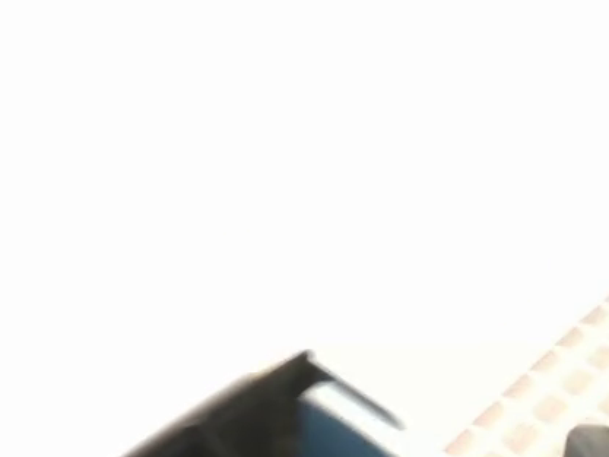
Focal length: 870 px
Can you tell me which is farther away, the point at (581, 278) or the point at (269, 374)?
point at (581, 278)
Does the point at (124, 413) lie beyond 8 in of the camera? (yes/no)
yes
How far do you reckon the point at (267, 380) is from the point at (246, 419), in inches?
1.0
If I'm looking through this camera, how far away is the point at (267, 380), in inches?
19.2
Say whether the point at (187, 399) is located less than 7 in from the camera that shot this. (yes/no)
no
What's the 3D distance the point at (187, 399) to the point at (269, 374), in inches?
2.2
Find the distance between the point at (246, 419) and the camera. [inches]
19.0
